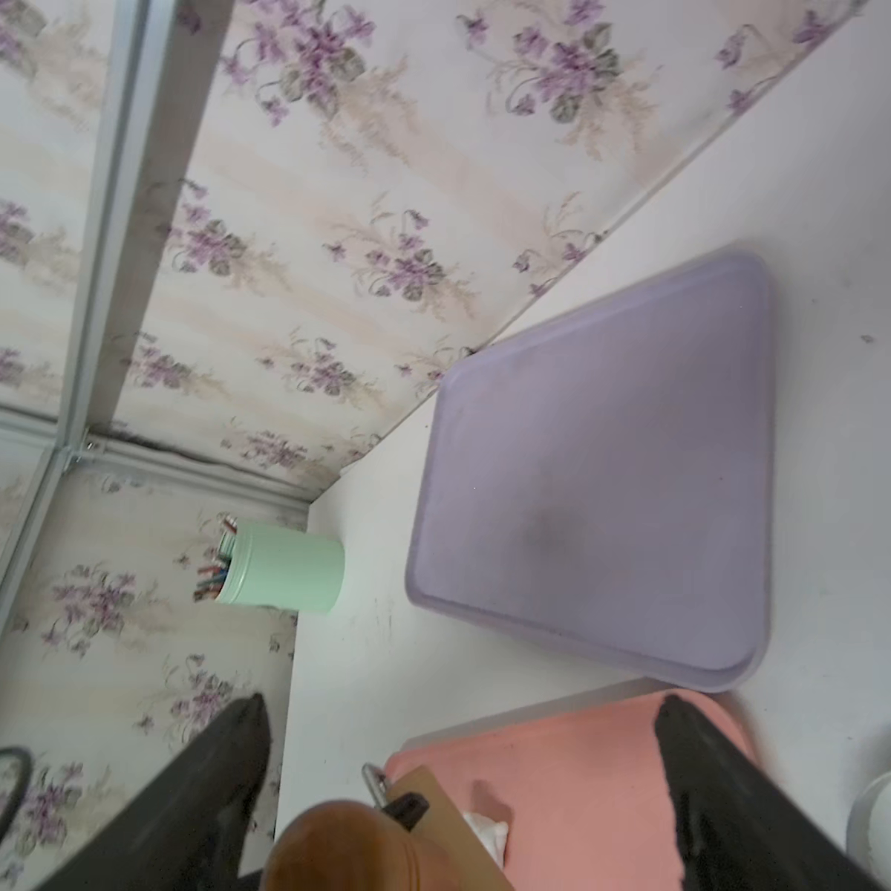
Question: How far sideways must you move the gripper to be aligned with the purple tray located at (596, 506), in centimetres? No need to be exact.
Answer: Something like 11 centimetres to the right.

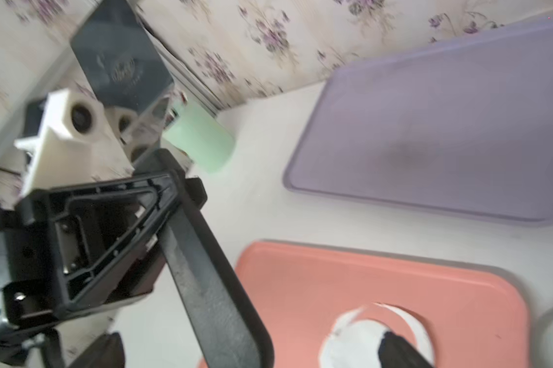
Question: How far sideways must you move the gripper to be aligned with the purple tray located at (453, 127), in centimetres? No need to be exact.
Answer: Something like 27 centimetres to the right.

